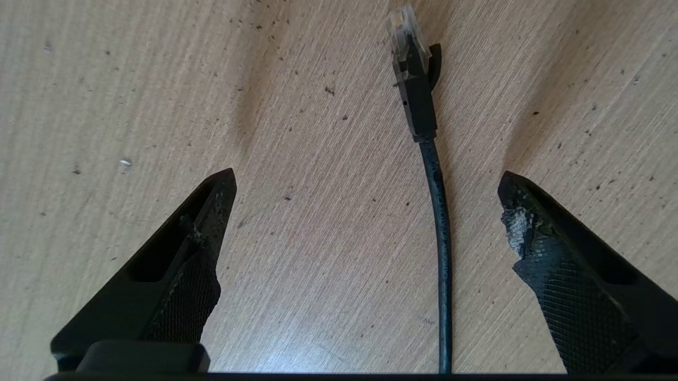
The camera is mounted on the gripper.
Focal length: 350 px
> What's the distance to the spot at column 264, row 332 from the camera position? Answer in centimeters. Round it. Digits only.
15
> From where this photo was taken, how far away is the spot at column 554, row 294? Answer in centimeters. Round it. Digits only.
9
> Compared with the spot at column 402, row 309, is the spot at column 608, row 21 farther from the camera?
no
> Need depth of the spot at column 46, row 224 from the camera. Answer in centimeters. Round it. Digits only.
14
> What is the distance between the camera and the spot at column 390, row 160? Answer in centimeters. Round it. Digits only.
13
